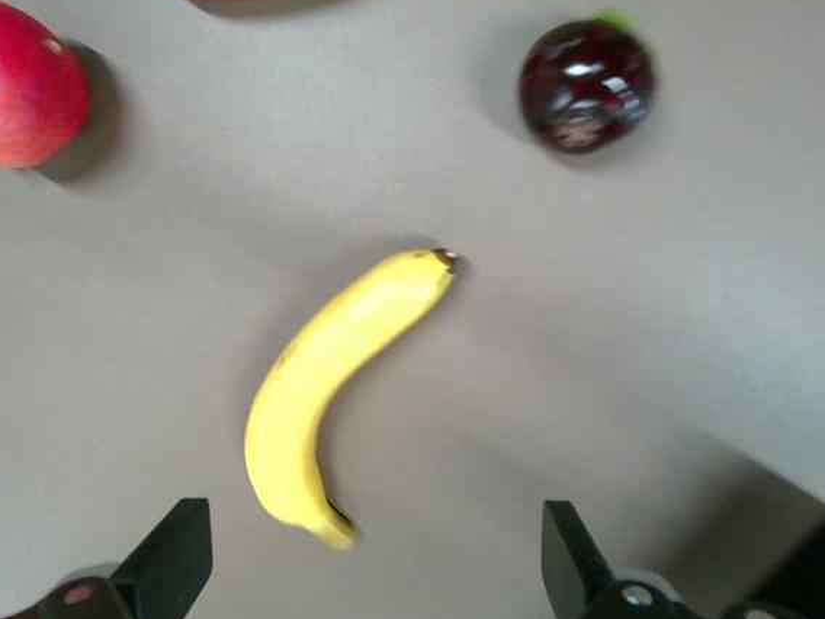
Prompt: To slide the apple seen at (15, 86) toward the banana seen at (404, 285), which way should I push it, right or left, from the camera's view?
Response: right

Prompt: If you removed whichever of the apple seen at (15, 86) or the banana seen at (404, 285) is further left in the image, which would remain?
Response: the banana

